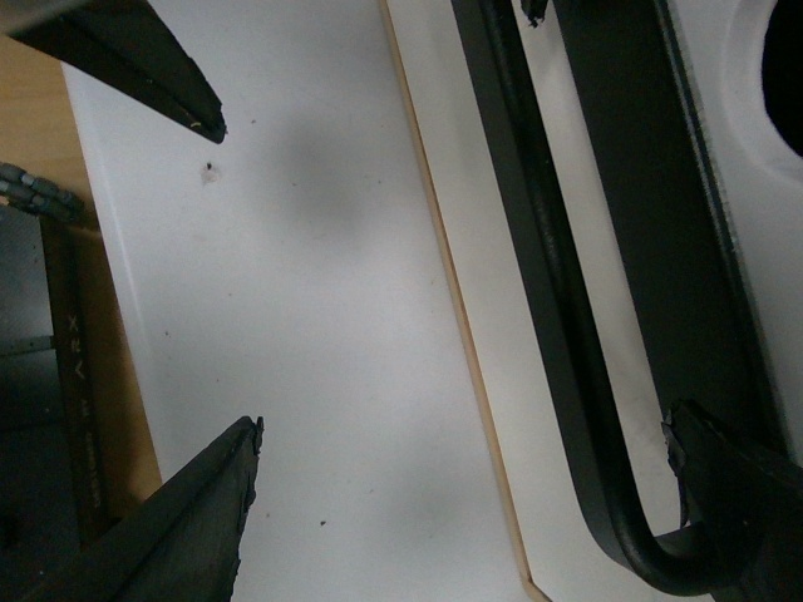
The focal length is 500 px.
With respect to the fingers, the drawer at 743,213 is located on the right.
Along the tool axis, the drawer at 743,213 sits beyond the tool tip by 11 millimeters.
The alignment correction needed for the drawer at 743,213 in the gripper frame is 55 millimeters right and 39 millimeters up.
